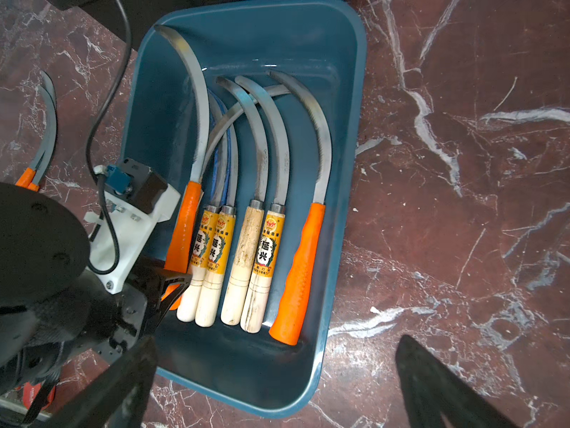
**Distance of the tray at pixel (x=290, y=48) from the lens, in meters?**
It's roughly 0.272 m from the lens.

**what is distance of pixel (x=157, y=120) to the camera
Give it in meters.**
It's roughly 0.294 m from the lens.

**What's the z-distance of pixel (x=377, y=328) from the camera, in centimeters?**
26.1 cm.

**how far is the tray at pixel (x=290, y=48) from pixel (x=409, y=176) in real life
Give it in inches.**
Looks like 7.4 in.

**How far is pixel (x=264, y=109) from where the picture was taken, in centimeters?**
It's roughly 28.6 cm from the lens.

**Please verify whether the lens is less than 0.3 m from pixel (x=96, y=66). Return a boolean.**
False

